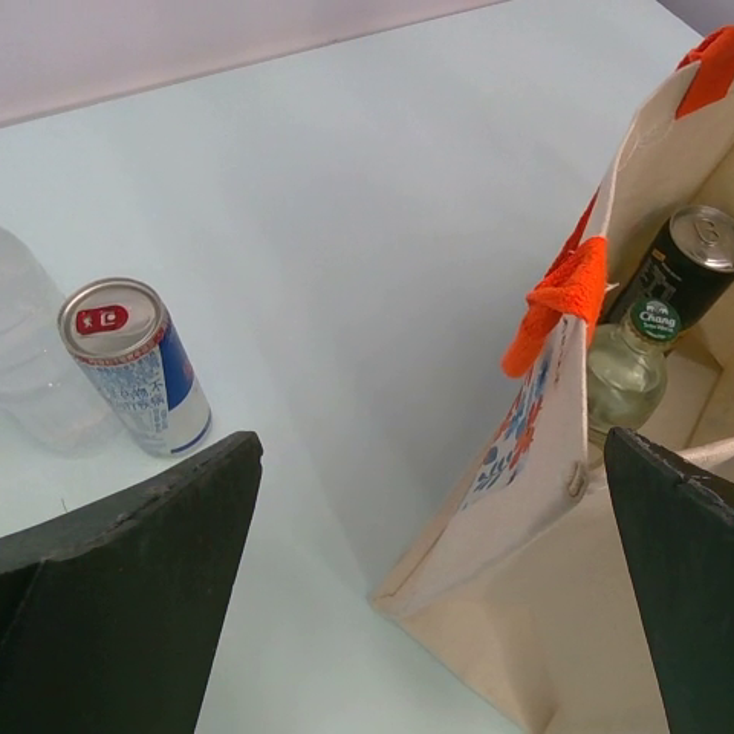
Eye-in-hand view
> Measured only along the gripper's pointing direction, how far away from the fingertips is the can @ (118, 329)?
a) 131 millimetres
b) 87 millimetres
a)
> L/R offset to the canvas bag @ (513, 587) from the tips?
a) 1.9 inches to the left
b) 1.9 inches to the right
b)
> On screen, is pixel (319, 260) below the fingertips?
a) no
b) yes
a)
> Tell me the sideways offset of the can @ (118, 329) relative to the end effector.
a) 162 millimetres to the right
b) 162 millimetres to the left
b)
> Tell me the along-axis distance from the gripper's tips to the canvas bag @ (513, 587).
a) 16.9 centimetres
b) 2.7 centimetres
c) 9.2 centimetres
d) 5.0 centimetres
d)
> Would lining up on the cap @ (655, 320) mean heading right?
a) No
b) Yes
b)
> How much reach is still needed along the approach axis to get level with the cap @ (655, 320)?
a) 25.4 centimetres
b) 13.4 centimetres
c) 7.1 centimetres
b)
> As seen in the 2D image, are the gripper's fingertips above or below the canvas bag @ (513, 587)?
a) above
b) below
a)
